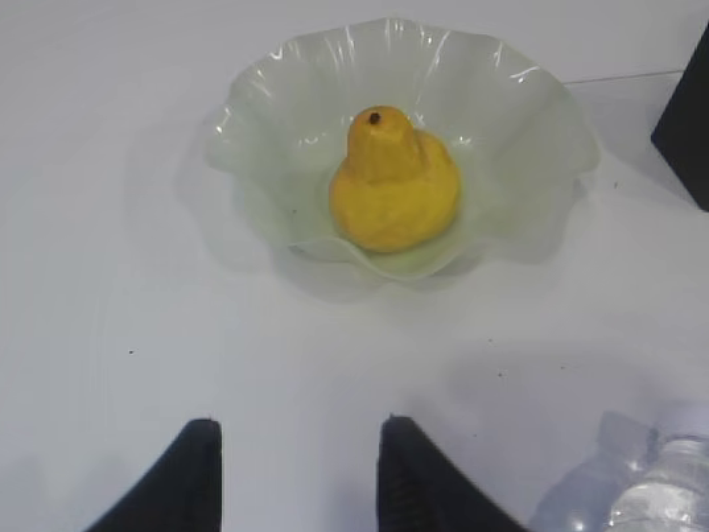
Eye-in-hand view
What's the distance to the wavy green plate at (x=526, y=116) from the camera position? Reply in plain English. Somewhere near 40.7 cm.
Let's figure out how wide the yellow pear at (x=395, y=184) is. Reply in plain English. 6.9 cm wide.
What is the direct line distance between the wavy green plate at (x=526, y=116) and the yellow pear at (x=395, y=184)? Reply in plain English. Approximately 12.1 cm.
